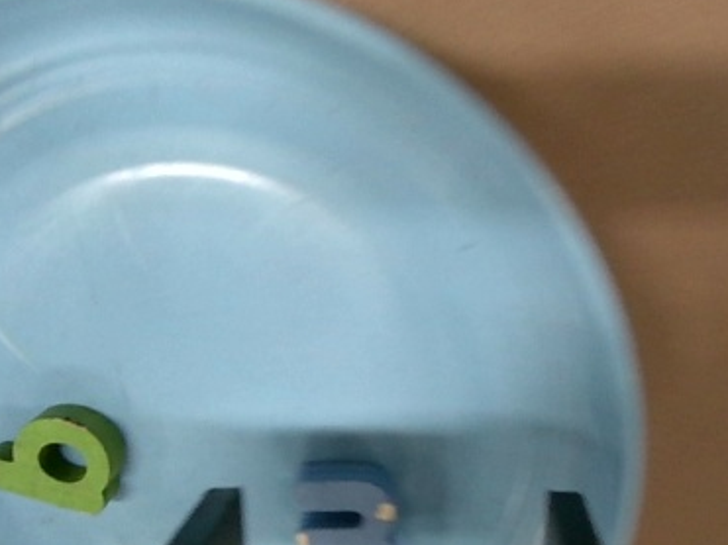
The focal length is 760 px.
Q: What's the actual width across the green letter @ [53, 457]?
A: Approximately 26 millimetres.
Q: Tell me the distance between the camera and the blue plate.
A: Somewhere near 158 millimetres.
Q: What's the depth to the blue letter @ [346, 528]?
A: The blue letter @ [346, 528] sits about 178 millimetres away.
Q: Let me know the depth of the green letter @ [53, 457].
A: 181 millimetres from the camera.
